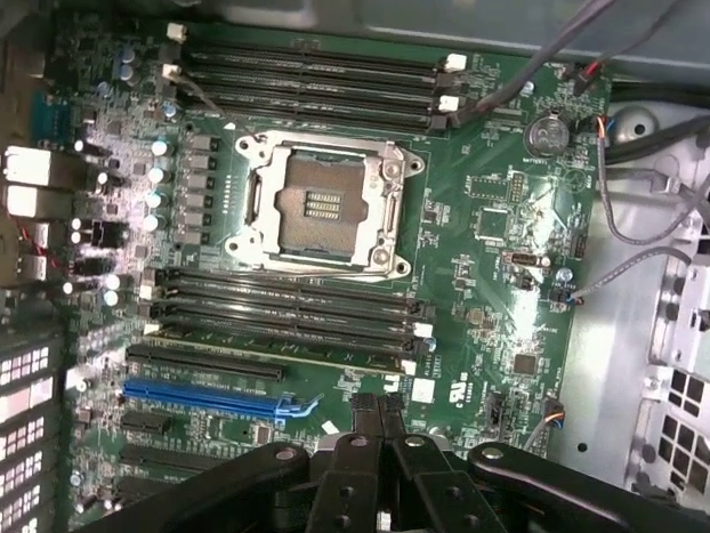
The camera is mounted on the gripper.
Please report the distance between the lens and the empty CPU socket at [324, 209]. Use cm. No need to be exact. 25
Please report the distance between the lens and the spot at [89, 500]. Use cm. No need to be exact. 26
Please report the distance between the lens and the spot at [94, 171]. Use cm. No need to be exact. 25
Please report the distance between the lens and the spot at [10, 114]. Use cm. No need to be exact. 23
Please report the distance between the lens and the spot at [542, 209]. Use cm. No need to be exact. 24
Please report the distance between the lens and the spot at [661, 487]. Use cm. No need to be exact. 25
